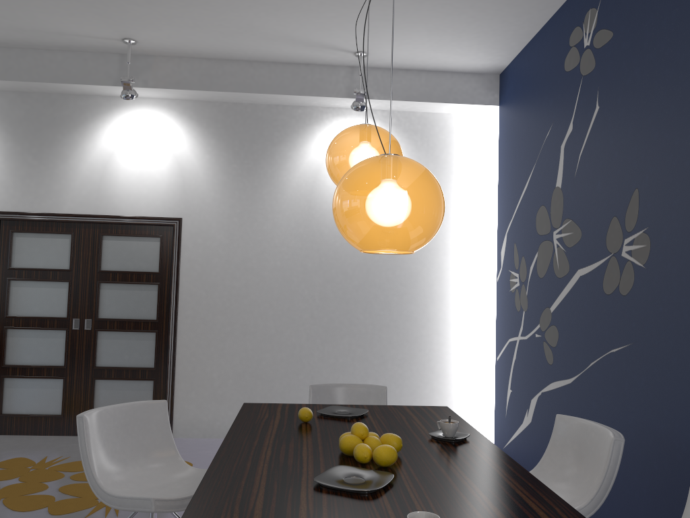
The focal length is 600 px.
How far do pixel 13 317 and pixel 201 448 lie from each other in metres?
2.16

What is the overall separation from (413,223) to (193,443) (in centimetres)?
434

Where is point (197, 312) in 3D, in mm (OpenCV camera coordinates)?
(-1398, 506, 5648)

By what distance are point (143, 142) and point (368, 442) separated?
4.38m

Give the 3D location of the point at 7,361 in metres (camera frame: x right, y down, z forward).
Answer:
(-3.13, 0.95, 5.54)

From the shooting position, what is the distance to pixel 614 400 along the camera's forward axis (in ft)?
11.1

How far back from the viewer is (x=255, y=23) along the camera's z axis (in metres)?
4.74

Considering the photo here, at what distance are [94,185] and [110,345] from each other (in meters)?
1.51

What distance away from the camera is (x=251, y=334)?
18.6ft

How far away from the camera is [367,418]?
9.63 ft

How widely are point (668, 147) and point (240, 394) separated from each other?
4148mm

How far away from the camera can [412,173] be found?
1770mm

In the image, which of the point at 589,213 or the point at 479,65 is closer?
the point at 589,213

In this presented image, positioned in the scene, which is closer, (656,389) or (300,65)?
(656,389)

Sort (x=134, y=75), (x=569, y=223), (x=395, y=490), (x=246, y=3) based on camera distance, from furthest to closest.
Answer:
1. (x=134, y=75)
2. (x=246, y=3)
3. (x=569, y=223)
4. (x=395, y=490)

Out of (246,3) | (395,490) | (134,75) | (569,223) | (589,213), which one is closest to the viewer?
(395,490)

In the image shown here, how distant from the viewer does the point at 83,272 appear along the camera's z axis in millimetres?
5619

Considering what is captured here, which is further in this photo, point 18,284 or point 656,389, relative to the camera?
point 18,284

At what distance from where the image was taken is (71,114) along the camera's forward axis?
5669mm

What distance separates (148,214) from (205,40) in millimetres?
1693

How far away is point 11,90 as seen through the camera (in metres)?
5.62

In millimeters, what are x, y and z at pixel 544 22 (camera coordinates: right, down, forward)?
(1522, -1805, 4567)

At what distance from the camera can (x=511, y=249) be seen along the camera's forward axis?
5.19m
